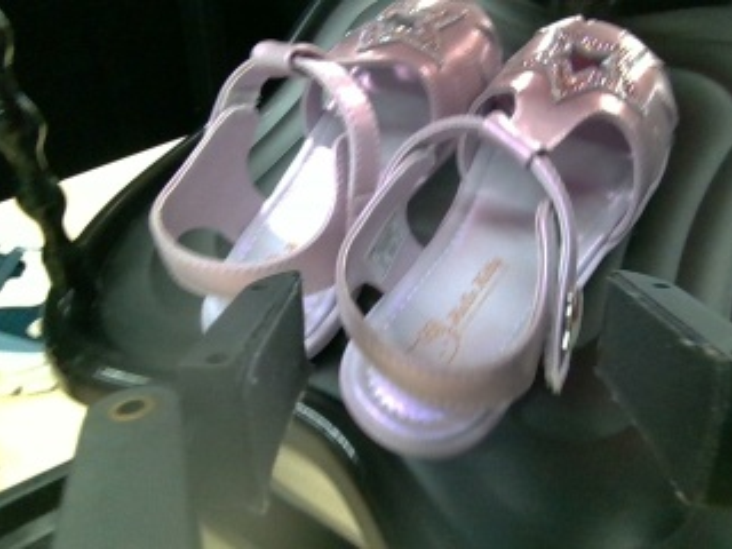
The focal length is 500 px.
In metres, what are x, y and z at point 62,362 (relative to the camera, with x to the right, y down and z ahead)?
(-0.104, 0.031, 0.181)

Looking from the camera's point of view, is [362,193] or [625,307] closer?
[625,307]

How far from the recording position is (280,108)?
26.2 cm

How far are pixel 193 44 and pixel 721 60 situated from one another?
1.278 metres

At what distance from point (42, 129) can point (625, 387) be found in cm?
19.5

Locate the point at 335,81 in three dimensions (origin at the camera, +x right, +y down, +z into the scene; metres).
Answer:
(-0.009, -0.058, 0.150)

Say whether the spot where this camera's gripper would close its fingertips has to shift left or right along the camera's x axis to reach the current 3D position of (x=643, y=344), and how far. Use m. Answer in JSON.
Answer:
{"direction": "right", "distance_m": 0.030}

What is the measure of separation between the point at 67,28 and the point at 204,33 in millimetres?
280

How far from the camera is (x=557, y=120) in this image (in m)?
0.162

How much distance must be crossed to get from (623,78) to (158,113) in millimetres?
1336

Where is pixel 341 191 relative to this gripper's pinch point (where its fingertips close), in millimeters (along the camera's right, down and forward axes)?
(-25, -31, 38)

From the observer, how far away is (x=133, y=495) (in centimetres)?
5.2

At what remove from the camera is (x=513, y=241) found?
0.552 feet

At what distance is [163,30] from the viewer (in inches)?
47.95

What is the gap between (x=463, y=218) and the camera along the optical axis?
17.6cm

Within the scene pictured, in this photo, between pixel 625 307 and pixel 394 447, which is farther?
pixel 394 447

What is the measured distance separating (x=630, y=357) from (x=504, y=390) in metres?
0.035

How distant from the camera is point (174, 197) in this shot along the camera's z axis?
16.3 cm

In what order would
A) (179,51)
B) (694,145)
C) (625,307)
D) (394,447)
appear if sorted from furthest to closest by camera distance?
(179,51) > (694,145) > (394,447) > (625,307)

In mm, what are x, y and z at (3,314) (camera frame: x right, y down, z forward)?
(-194, 22, 284)

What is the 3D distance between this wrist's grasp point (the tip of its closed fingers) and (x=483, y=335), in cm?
4.8

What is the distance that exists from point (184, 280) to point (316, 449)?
65 millimetres

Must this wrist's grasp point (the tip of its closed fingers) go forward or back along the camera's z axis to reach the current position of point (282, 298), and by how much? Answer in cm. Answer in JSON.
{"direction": "back", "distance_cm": 2.0}

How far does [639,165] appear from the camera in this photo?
0.165 m

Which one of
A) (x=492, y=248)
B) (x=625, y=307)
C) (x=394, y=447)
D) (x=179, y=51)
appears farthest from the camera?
(x=179, y=51)

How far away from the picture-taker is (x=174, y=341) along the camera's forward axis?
0.630 ft

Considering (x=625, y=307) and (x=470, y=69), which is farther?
(x=470, y=69)
